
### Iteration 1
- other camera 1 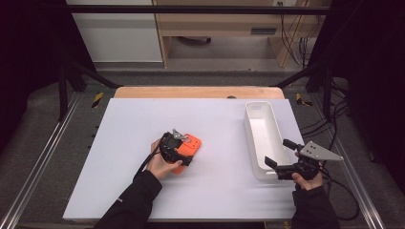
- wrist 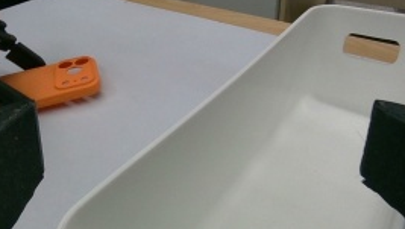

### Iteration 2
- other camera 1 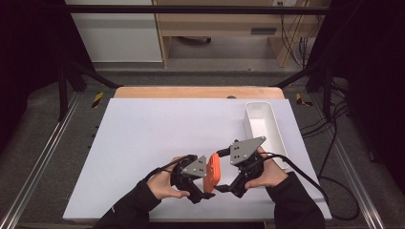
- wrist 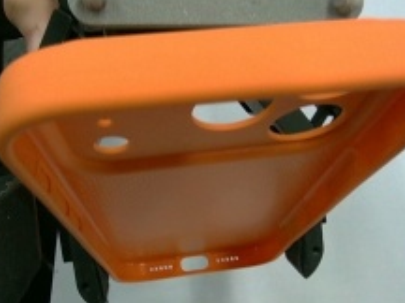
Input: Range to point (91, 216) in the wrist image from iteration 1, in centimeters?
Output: ~13.0cm.
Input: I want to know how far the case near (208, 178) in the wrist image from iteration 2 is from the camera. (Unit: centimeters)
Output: ~9.3cm.
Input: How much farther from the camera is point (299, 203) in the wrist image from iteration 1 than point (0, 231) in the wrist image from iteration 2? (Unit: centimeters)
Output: 14.9cm.
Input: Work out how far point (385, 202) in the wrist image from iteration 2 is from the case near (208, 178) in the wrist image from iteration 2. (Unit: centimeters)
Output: ~22.7cm.
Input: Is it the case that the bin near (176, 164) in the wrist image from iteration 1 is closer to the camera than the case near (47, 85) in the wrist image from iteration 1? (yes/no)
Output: Yes.
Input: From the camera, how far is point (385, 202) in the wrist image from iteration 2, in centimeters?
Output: ~28.1cm.
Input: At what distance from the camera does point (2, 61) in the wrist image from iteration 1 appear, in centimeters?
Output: ~42.3cm.
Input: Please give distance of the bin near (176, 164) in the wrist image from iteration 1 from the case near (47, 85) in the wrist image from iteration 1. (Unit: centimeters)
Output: ~22.6cm.
